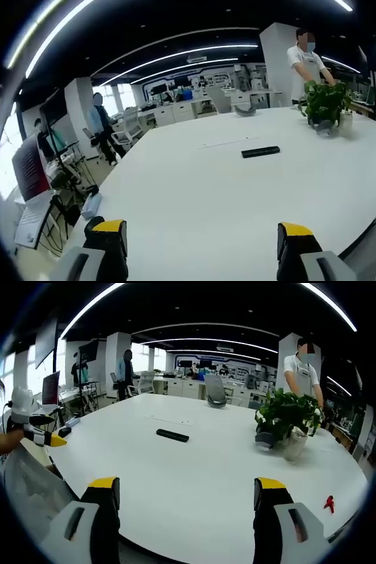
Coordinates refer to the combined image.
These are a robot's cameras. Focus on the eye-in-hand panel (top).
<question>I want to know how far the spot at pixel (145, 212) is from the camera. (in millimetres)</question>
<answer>That's 342 millimetres.</answer>
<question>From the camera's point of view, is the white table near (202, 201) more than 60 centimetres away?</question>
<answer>no</answer>
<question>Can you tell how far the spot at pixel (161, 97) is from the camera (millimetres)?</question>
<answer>Estimated at 4777 millimetres.</answer>
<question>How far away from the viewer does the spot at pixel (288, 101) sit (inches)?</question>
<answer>It's about 87.2 inches away.</answer>
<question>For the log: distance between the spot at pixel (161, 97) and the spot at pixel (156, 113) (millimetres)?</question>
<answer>2308 millimetres</answer>
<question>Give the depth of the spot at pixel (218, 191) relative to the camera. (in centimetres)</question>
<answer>I'd say 35.8 centimetres.</answer>
